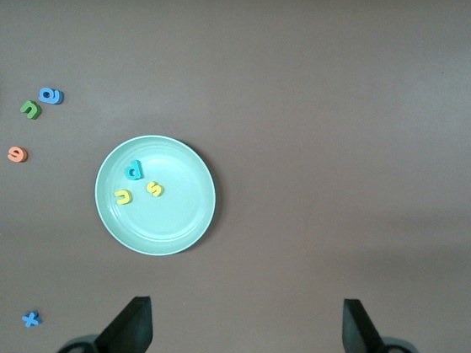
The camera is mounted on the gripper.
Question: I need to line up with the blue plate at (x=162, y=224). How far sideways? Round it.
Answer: left by 7 in

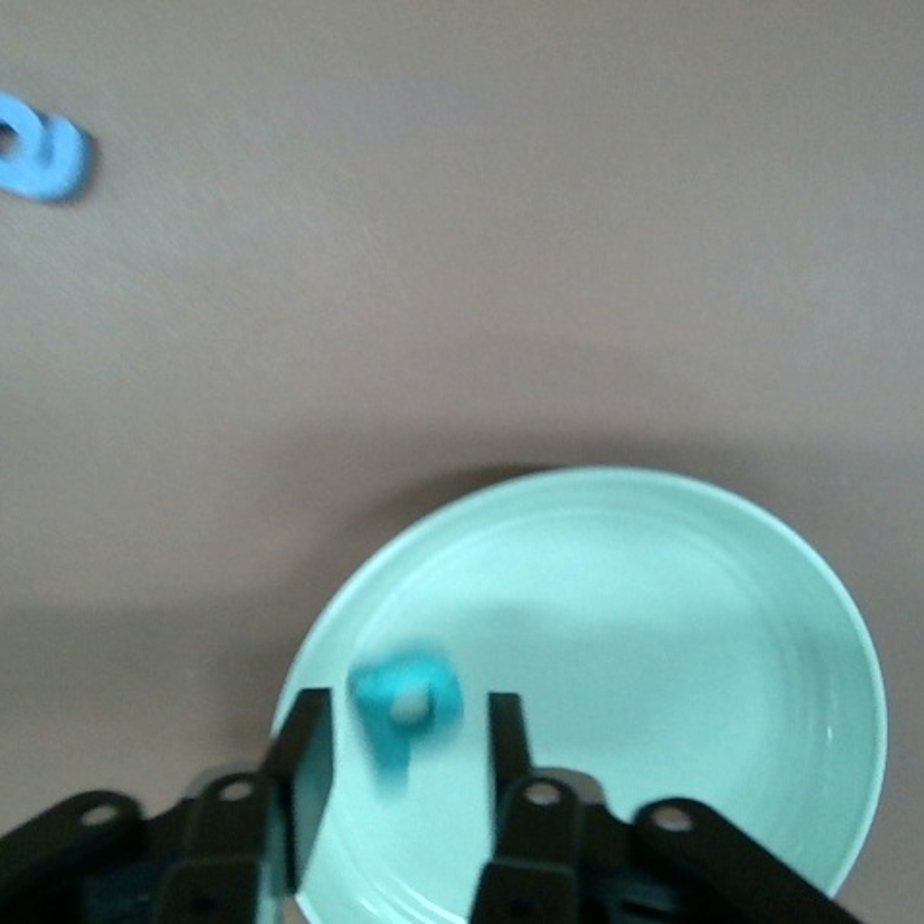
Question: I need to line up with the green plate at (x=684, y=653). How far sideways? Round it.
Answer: right by 3 in

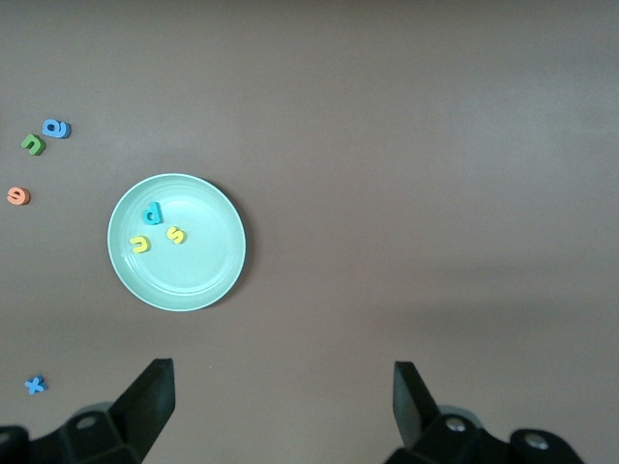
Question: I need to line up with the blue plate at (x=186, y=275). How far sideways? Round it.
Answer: left by 7 in

